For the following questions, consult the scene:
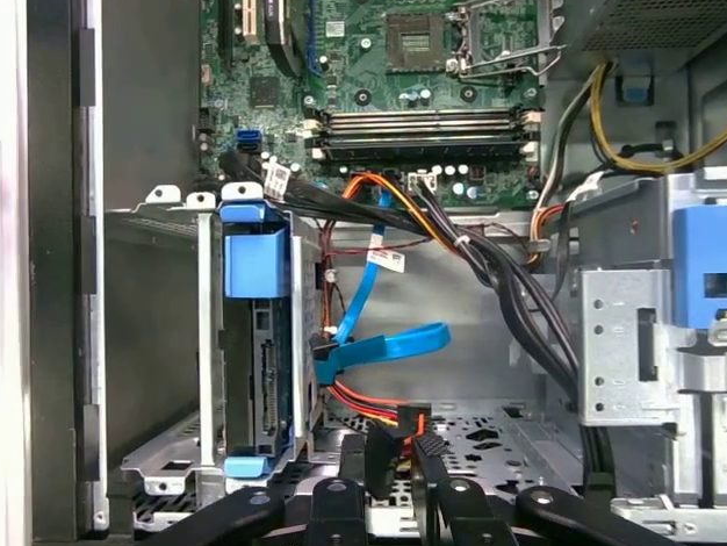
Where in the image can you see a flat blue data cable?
(387,344)

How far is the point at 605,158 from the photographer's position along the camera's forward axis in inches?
11.48

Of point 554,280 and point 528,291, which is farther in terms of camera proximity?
point 554,280

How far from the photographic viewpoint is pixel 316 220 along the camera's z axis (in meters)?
0.294

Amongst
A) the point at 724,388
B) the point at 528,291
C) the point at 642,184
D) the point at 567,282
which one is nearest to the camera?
the point at 724,388

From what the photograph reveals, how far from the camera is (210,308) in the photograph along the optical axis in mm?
194

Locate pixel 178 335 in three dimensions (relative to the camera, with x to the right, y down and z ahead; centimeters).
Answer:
(-12.1, 4.0, 29.8)

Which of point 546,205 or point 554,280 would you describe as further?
point 546,205

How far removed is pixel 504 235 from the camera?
328 millimetres

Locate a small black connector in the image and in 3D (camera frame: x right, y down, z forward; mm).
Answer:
(386,448), at (8, 60, 155)

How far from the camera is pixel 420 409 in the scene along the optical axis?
7.97 inches

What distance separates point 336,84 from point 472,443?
259 millimetres

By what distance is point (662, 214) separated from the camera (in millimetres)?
181

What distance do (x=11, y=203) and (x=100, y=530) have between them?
11.83 inches

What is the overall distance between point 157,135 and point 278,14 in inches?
3.86

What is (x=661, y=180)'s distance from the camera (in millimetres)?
182

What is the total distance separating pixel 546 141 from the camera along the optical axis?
1.076 feet

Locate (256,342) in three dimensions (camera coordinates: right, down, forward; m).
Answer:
(-0.045, 0.029, 0.195)

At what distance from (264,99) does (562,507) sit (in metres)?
0.314
